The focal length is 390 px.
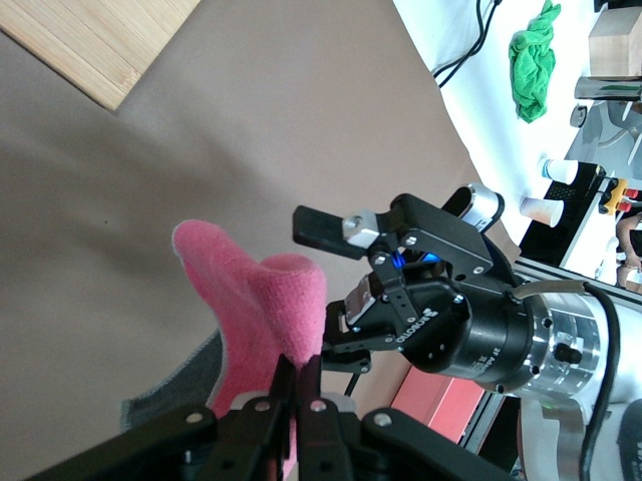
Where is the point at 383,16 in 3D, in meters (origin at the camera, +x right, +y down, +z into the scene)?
(0.083, -0.317, 0.535)

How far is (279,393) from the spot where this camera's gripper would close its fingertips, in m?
0.04

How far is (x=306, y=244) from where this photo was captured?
23.4 cm

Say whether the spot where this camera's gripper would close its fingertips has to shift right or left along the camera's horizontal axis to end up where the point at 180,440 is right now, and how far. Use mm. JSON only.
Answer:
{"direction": "left", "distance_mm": 28}

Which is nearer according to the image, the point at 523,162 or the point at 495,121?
the point at 495,121

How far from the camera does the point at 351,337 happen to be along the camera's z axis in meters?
0.29

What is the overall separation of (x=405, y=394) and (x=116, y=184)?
742 mm

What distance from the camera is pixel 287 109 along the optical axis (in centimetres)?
47.5

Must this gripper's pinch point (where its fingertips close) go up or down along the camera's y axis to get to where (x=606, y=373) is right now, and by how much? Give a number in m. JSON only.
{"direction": "down", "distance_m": 0.028}

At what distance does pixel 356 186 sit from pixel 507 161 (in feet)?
1.76

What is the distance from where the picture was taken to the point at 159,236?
413 mm

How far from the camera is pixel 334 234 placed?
0.23 metres

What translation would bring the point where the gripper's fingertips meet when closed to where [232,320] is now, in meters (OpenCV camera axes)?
(-0.033, -0.027, 0.018)

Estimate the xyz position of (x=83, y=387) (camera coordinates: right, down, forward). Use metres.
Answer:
(-0.252, 0.149, 0.403)

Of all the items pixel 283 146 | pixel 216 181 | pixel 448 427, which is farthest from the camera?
pixel 448 427

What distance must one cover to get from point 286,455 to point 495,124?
881 millimetres

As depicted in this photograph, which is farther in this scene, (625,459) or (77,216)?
(77,216)

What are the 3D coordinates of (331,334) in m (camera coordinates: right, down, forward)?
(0.006, 0.070, 0.303)

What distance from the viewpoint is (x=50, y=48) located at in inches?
11.87

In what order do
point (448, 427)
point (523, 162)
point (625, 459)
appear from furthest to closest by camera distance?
point (523, 162), point (448, 427), point (625, 459)

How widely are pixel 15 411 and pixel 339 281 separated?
0.43 metres

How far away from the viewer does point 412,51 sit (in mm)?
598

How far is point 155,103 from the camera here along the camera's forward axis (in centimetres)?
37.1

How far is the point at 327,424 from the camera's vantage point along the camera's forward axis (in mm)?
107

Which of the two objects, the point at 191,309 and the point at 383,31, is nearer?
the point at 191,309

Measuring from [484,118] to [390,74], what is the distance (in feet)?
1.07

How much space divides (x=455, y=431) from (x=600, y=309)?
768 millimetres
